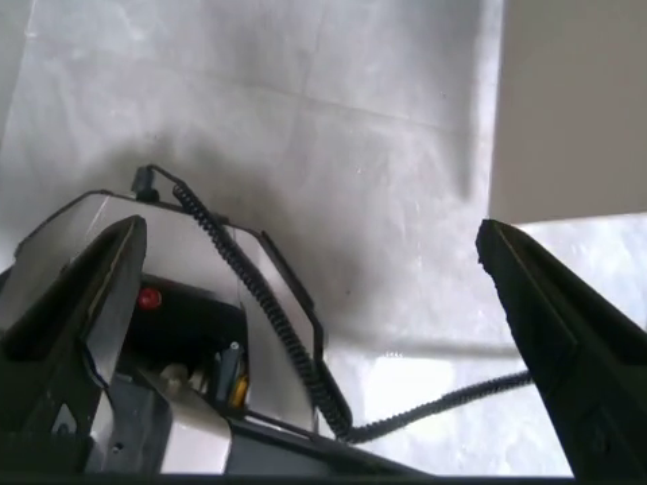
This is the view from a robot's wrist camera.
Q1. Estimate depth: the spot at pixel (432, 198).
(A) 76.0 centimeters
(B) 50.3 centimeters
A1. A

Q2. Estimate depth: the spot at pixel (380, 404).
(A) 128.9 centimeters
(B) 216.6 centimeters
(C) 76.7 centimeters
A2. C

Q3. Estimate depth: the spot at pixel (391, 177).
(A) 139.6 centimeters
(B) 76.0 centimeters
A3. B

